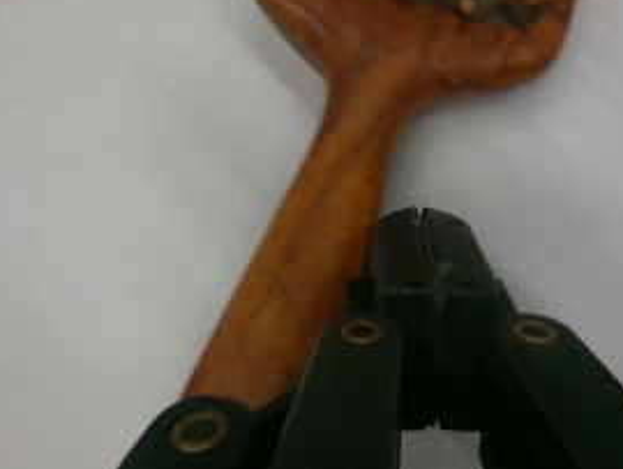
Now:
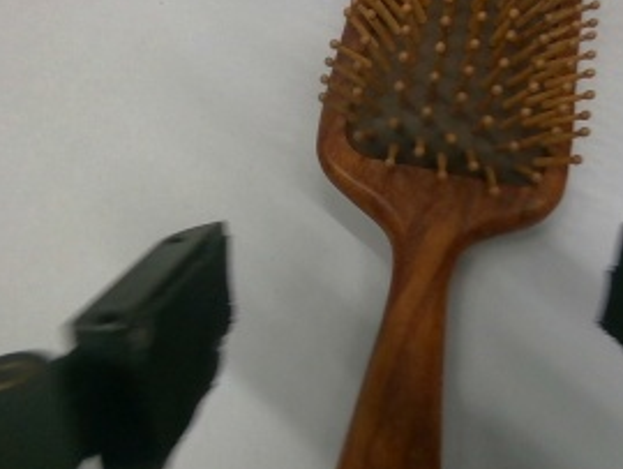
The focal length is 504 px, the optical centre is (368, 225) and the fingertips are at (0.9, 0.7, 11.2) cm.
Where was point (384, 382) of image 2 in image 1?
[284, 241]
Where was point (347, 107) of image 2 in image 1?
out of view
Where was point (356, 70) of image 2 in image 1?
out of view
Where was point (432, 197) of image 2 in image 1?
[386, 26]
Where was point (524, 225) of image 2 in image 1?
[506, 84]
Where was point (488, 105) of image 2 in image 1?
out of view
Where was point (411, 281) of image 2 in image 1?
[344, 120]
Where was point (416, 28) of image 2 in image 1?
out of view
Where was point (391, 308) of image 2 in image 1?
[313, 152]
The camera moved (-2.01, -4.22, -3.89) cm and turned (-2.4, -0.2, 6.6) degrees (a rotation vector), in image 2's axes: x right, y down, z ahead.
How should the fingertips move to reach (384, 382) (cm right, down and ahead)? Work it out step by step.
In image 1: (284, 241)
Lens distortion: small
Without the rotation = (284, 241) rotated by (2.4, 0.2, -6.6) degrees = (287, 229)
Disparity in y = 229 - 382 = -153 px
Pixels from centre = 229 - 225 = 4 px
Depth = (focal length · move down - pixels from centre · move ahead) / disparity = (504 · (-4.22) - 4 · (-3.89)) / (-153) = (-2126.88 - (-15.56)) / (-153) = -2111.32 / (-153) = 13.8 cm
Right of the camera = (x - centre x) · depth / focal length = (384 - 368) · 13.8 / 504 = 0.4 cm
Down from the camera = (y - centre y) · depth / focal length = (382 - 225) · 13.8 / 504 = 4.3 cm
Offset = (right, down, depth) - fingertips = (0.4, 4.3, 13.8) - (0.9, 0.7, 11.2) = (-0.5, 3.6, 2.6) cm
Between the fingers? no
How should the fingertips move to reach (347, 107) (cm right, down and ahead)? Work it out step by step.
In image 1: out of view, so can't triangulate
Depth ≈ 15.4 cm
Right of the camera = (x - centre x) · depth / focal length = (347 - 368) · 15.4 / 504 = -0.6 cm
Down from the camera = (y - centre y) · depth / focal length = (107 - 225) · 15.4 / 504 = -3.6 cm
Offset = (right, down, depth) - fingertips = (-0.6, -3.6, 15.4) - (0.9, 0.7, 11.2) = (-1.5, -4.3, 4.2) cm
Between the fingers? no
